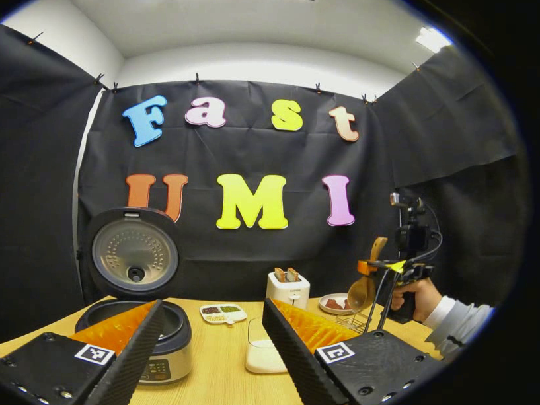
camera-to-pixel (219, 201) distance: 91.5 centimeters
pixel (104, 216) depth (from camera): 31.0 centimeters
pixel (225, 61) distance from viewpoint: 114.3 centimeters
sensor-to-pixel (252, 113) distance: 100.2 centimeters
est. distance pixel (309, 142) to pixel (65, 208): 125.9 centimeters
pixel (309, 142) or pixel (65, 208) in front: pixel (65, 208)
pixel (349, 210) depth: 98.3 centimeters
